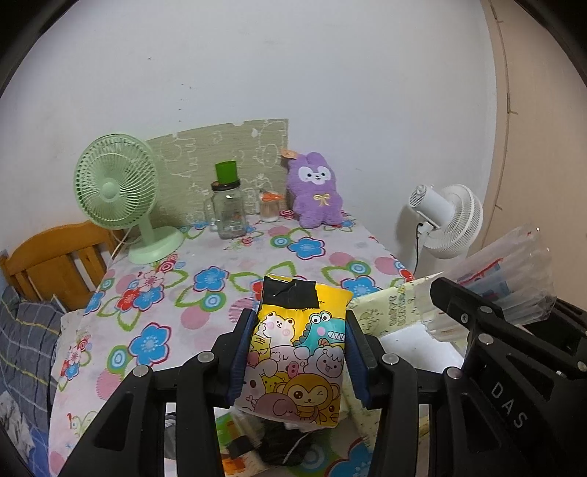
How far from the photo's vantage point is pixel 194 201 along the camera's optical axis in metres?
0.617

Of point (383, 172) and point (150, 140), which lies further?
point (383, 172)

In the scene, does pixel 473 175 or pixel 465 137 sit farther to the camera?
pixel 473 175

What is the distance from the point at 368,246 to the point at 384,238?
425 mm

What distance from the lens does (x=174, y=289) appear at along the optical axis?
1.314 ft

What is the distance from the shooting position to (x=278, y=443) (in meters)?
0.165

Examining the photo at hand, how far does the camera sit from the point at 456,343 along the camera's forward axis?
251 mm

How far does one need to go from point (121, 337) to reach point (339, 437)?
37.6 cm

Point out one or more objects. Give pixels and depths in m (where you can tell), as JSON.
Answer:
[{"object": "glass jar", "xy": [229, 209]}, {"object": "small orange-lidded bottle", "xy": [270, 207], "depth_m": 0.605}, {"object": "yellow cartoon-animal pouch", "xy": [299, 349], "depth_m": 0.098}, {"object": "green desk fan", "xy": [117, 191], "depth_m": 0.333}, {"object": "flower-print cloth", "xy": [206, 294], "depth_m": 0.391}, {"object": "purple plush rabbit", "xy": [316, 193], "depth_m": 0.569}]

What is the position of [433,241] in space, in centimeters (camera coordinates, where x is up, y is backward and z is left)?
(5.5, -70.1, -49.0)

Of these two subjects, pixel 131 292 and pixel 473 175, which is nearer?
pixel 131 292

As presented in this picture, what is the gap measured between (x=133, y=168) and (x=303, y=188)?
0.415 m

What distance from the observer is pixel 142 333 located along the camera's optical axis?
0.305 meters

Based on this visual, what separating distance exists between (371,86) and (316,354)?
0.770 metres

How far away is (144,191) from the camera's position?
378 millimetres

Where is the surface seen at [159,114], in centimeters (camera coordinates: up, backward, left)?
(39.2, -44.7, 37.6)

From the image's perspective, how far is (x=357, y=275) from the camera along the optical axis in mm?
425

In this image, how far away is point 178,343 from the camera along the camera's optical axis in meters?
0.296
